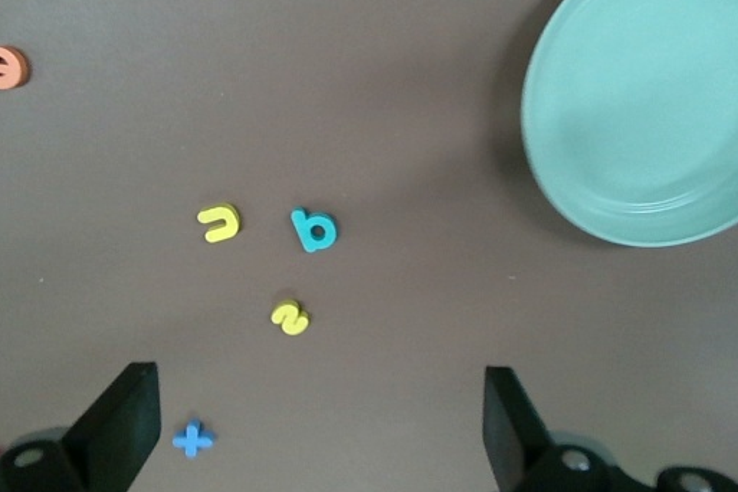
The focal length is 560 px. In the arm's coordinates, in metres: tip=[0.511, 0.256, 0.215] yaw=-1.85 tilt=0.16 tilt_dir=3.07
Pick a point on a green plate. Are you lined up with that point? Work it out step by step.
Green plate: at (676, 85)
Where the gripper would land: (332, 178)
Offset right in the picture ≈ 0.227 m
Offset up in the picture ≈ 0.059 m
Picture right, in the arm's axes = (cos(yaw), sin(yaw)) = (cos(-1.85), sin(-1.85)) = (-0.276, -0.961)
Picture up, in the arm's axes = (-sin(yaw), cos(yaw)) = (0.961, -0.276)
Move = offset right × picture right + offset up × picture up = 0.227 × (-0.276, -0.961) + 0.059 × (0.961, -0.276) = (-0.006, -0.234) m
Target = tip + move = (0.511, 0.256) + (-0.006, -0.234) = (0.505, 0.022) m
Length of the move = √((-0.006)² + (-0.234)²) = 0.234 m
Lined up (within 0.02 m)? 0.234 ≥ 0.02, so no
